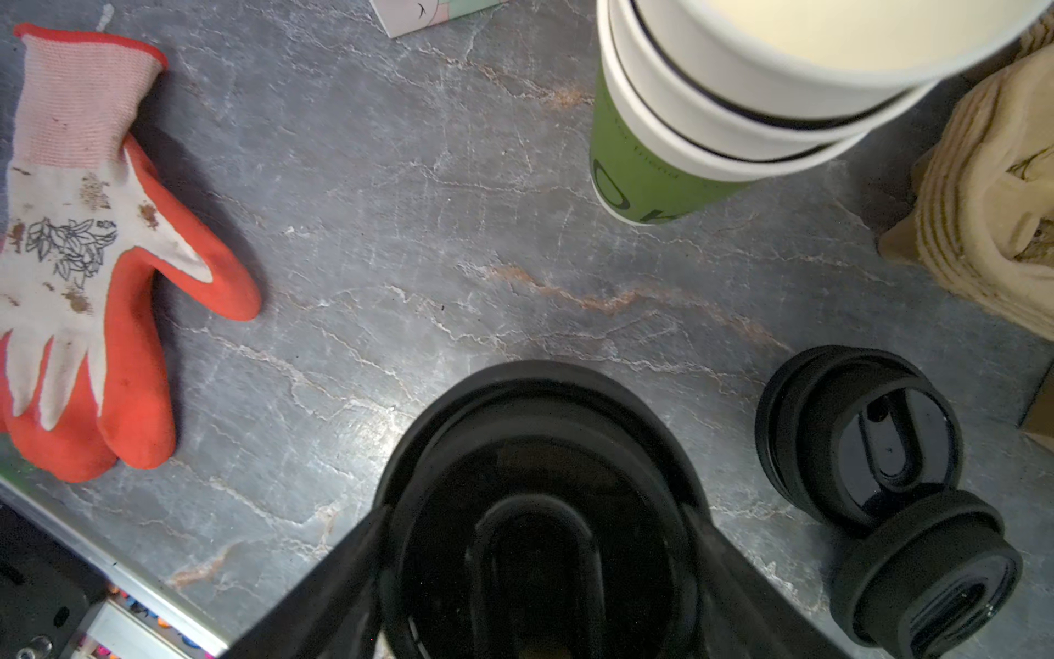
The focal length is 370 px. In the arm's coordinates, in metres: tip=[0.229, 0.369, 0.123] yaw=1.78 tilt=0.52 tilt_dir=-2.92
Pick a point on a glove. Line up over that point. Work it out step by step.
Glove: pixel (100, 227)
Spot straight below the gripper: (531, 531)
Gap right in the picture ~ -0.224 m
Gap up in the picture ~ 0.100 m
Picture right, in the arm's axes = (cos(yaw), sin(yaw)) = (cos(1.78), sin(1.78)) = (-0.208, 0.978)
Picture up, in the arm's axes = (-sin(yaw), cos(yaw)) = (-0.978, -0.208)
Move = gap right * picture right + gap up * picture up = -0.224 * (-0.208, 0.978) + 0.100 * (-0.978, -0.208) = (-0.051, -0.240) m
Goal = tip + move = (0.229, 0.369) + (-0.051, -0.240) = (0.178, 0.129) m
Length of the move = sqrt((-0.051)**2 + (-0.240)**2) = 0.245 m
Lined up before moving (within 0.02 m)? 0.245 >= 0.02, so no
